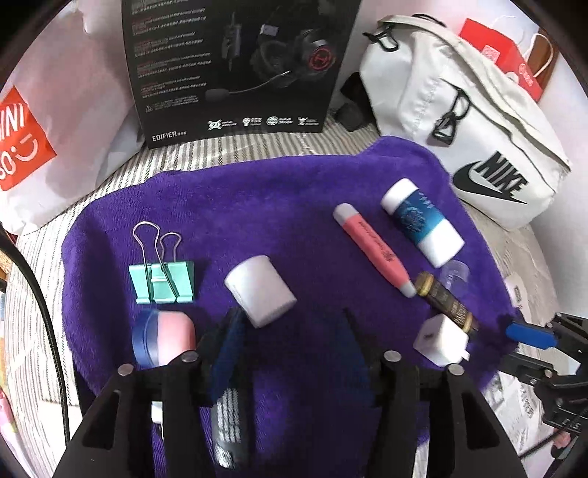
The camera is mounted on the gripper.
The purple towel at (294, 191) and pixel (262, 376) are 5 inches apart.
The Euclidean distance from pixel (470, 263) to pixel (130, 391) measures 10 inches.
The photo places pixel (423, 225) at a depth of 6 inches.
